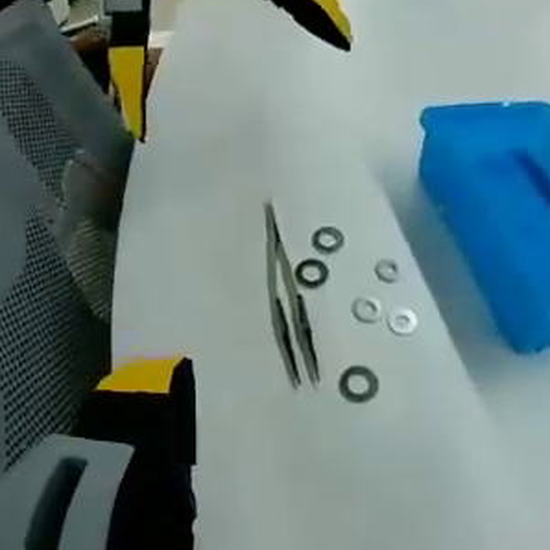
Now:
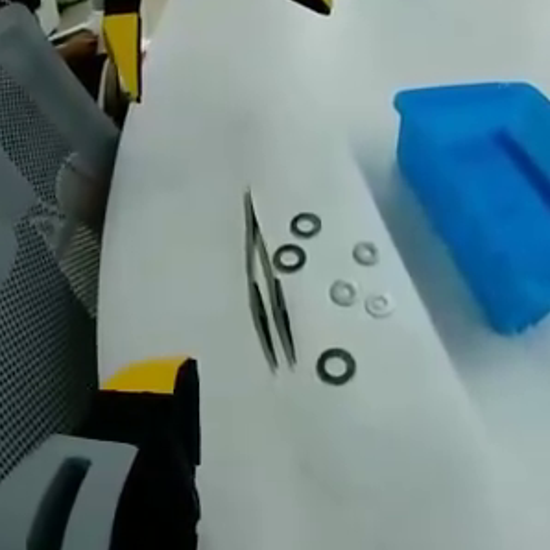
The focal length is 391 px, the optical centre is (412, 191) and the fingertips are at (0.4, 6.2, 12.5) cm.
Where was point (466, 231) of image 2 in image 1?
[487, 251]
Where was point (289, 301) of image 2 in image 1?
[312, 317]
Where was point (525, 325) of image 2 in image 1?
[543, 346]
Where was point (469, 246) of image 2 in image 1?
[490, 265]
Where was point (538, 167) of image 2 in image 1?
out of view
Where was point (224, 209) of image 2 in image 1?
[244, 220]
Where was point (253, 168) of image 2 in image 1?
[273, 180]
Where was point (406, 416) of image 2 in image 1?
[426, 432]
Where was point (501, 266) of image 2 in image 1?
[521, 287]
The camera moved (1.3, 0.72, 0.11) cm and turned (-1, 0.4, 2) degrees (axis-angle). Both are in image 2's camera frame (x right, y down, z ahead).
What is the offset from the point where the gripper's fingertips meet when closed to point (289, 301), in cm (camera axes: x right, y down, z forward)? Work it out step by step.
Match in image 1: (312, 317)
Lens distortion: small
Without the rotation = (312, 317) rotated by (1, -0.4, -2) degrees = (314, 313)
Shift in x = 314 − 289 = 25 px
Pixels from centre = 314 − 412 = -98 px
Depth = (focal length × move right − pixels from centre × move ahead) ÷ shift = (391 × 1.3 − (-98) × 0.11) ÷ 25 = (508.3 − (-10.78)) ÷ 25 = 519.08 ÷ 25 = 20.8 cm
Right of the camera ≈ -7.0 cm
Down from the camera ≈ 6.2 cm
From the fingertips = (right, down, depth) − fingertips = (-7.0, 6.2, 20.8) − (0.4, 6.2, 12.5) = (-7.4, 0.0, 8.3) cm
If I closed now, would that point be between the fingertips? no
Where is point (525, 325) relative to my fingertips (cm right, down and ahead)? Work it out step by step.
Match in image 1: (543, 346)
Lens distortion: too large to triangulate
Depth ≈ 18.9 cm
Right of the camera ≈ 5.8 cm
Down from the camera ≈ 7.0 cm
From the fingertips = (right, down, depth) − fingertips = (5.8, 7.0, 18.9) − (0.4, 6.2, 12.5) = (5.4, 0.8, 6.4) cm
If I closed now, would that point be between the fingertips? no
